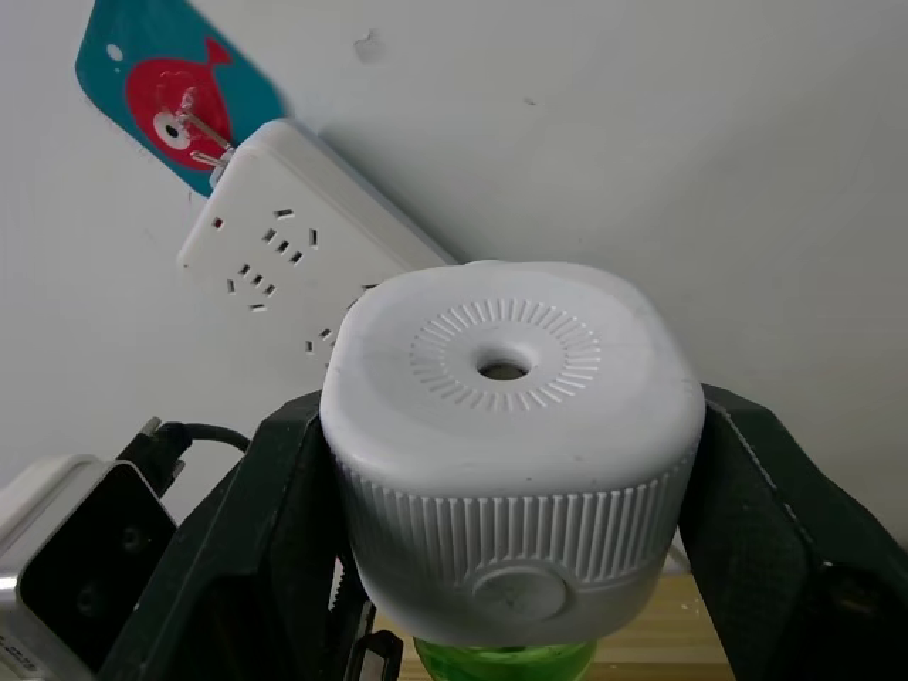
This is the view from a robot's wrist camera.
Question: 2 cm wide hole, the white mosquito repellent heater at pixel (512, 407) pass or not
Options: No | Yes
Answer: No

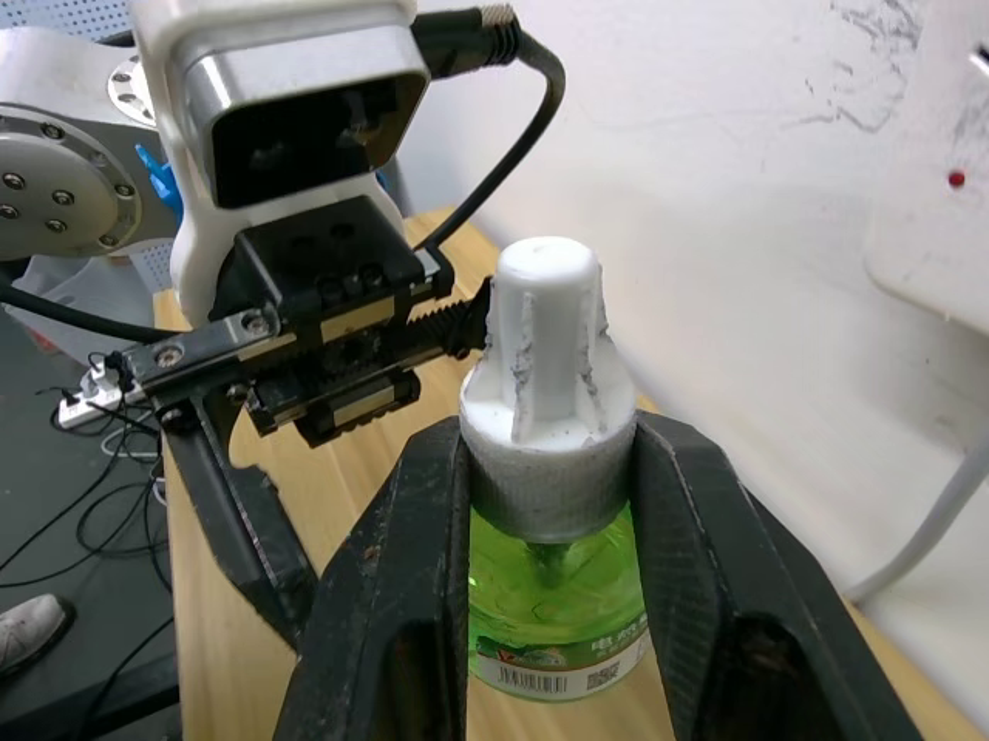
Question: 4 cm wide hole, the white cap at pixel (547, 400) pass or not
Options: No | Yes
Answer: Yes

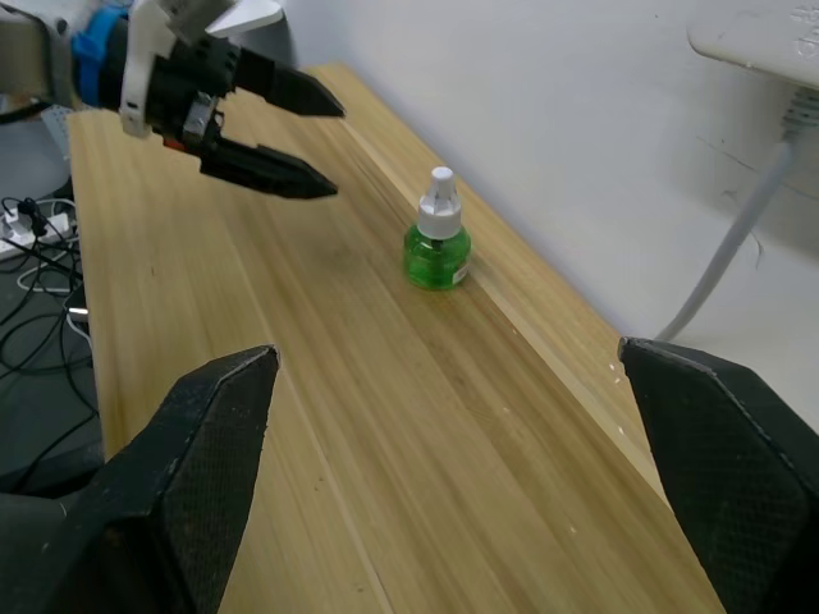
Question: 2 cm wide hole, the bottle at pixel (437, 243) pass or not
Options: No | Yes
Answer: No

